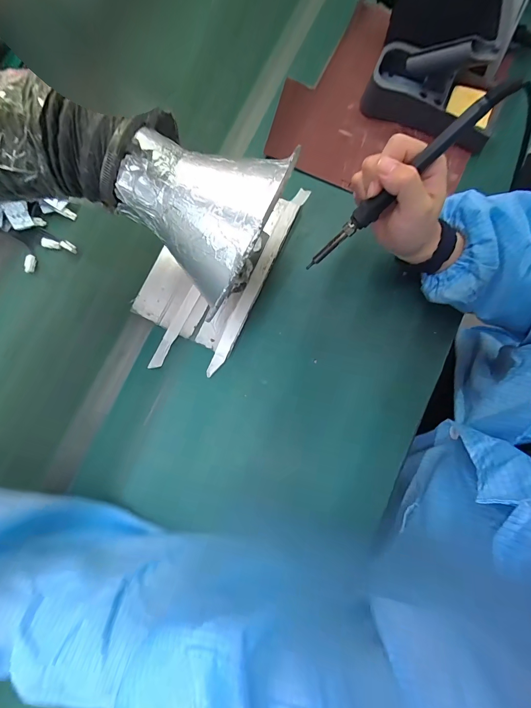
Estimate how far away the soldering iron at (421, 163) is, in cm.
28.2
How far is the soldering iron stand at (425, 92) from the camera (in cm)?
38.1
